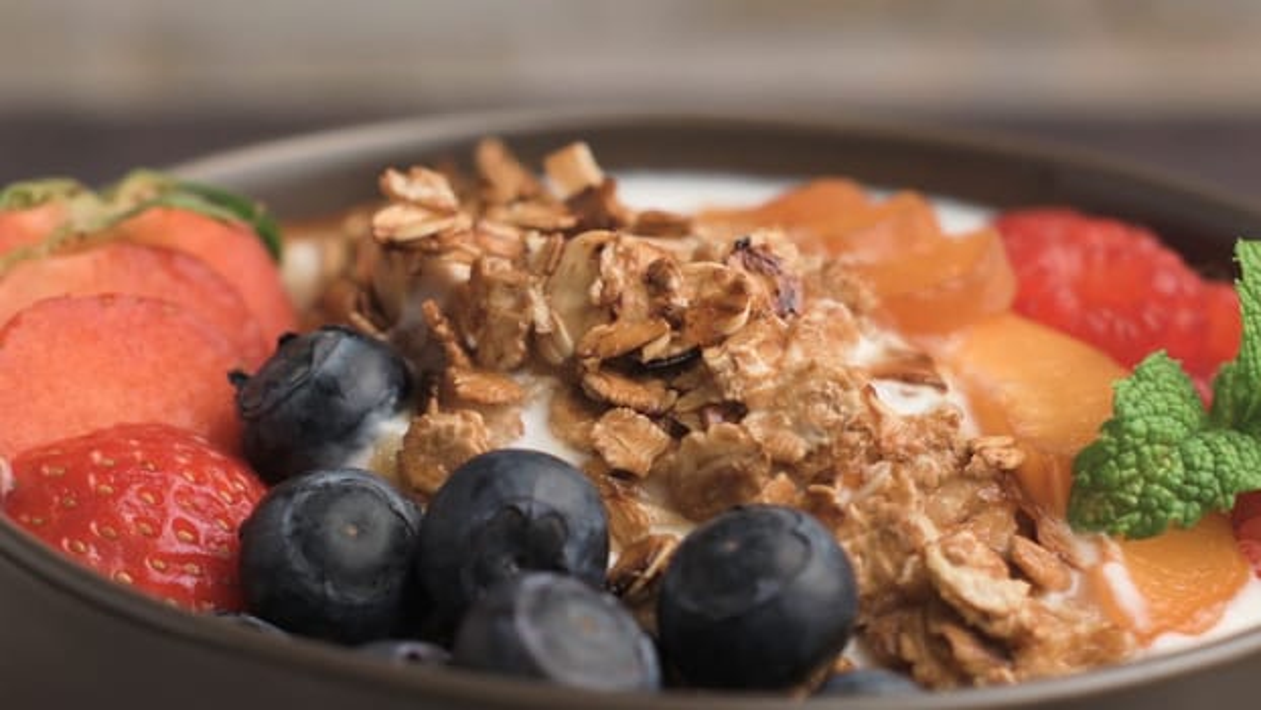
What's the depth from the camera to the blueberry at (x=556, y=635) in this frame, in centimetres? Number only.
20.4
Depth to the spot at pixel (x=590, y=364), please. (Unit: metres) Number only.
0.240
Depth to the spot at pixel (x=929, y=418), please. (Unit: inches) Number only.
9.6
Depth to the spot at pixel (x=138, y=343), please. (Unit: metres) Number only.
0.255
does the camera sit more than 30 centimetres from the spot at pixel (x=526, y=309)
No
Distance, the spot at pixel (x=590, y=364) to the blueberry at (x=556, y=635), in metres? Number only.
0.042
